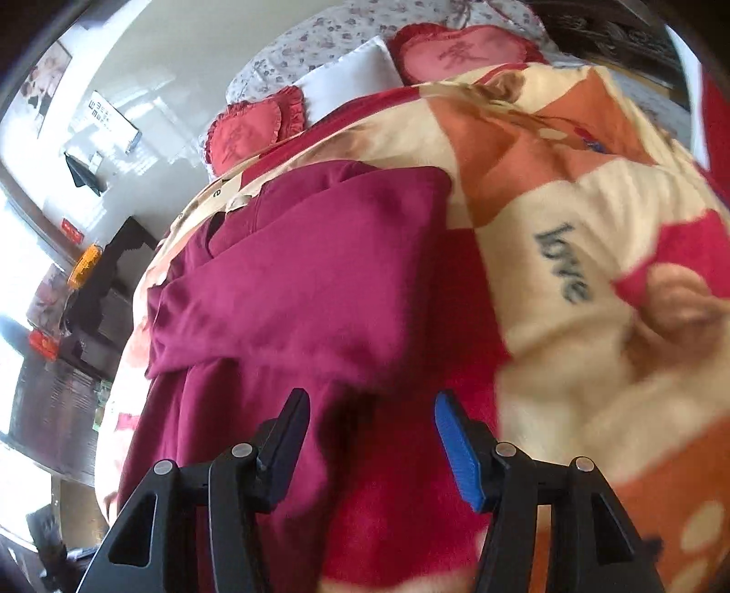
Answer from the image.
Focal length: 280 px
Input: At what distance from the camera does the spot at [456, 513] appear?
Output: 10.9 cm
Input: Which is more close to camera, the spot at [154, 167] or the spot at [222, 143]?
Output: The spot at [222, 143]
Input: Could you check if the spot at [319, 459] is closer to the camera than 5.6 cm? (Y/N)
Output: N
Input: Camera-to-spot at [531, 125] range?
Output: 25.0 cm
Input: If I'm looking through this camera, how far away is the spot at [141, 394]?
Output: 32.9 cm
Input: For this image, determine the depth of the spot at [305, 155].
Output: 29.4 cm
